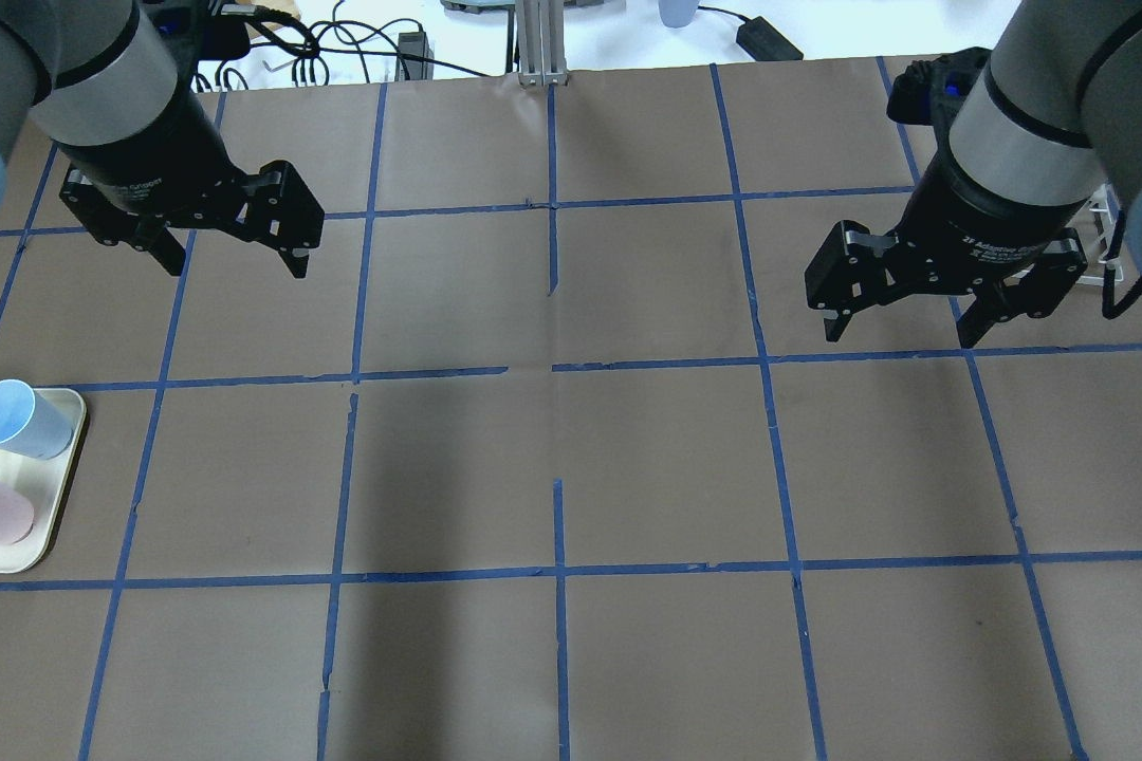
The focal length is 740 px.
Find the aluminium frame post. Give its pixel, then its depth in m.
(541, 23), 0.973 m
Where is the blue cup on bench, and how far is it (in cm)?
(676, 14), 119.0 cm
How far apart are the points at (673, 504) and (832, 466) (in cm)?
18.5
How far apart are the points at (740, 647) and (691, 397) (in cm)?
27.6
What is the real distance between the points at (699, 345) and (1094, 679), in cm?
51.1
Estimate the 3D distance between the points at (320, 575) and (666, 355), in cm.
46.4
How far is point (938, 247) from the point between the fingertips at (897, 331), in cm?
13.4
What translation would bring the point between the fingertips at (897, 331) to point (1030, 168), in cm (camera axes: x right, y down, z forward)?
-2.9, -6.2, -18.7
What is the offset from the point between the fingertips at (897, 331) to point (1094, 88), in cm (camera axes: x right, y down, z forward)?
-5.3, -7.1, -25.8
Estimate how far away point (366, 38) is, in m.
1.23
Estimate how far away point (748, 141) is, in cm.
100.7
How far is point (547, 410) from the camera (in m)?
0.86
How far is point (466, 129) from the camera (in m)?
1.05
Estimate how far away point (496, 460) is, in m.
0.84
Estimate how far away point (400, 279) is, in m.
0.95
